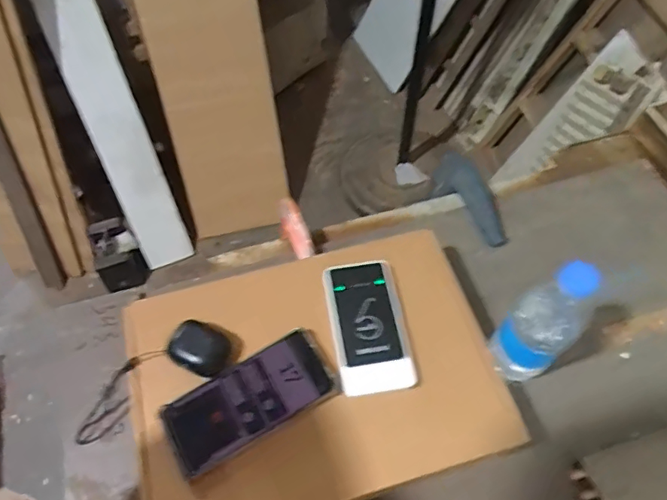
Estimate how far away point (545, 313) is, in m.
0.507
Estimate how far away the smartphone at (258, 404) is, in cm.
51.1
